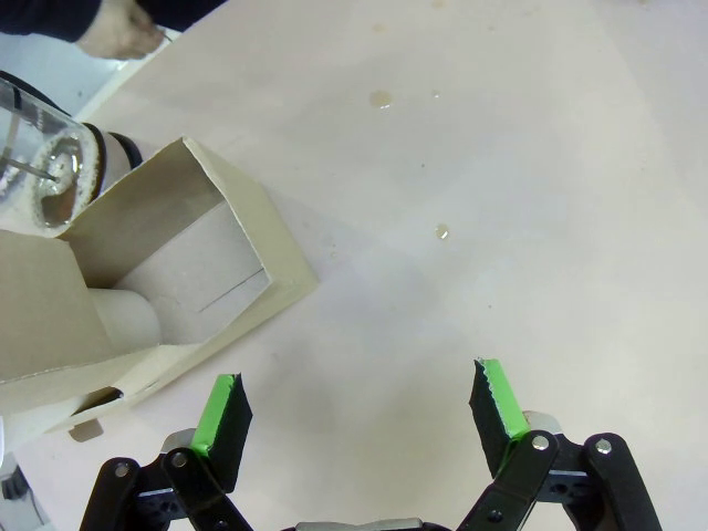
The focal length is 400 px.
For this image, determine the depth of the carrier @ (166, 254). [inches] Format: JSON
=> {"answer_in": 10.3}
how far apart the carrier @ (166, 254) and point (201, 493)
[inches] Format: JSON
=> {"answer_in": 8.4}
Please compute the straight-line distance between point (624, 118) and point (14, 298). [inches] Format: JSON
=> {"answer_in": 14.2}
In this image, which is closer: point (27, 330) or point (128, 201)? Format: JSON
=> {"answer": "point (27, 330)"}
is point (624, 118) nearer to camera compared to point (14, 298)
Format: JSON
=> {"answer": false}
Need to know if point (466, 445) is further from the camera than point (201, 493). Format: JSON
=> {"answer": true}
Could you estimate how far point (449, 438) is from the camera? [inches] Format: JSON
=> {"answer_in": 8.9}
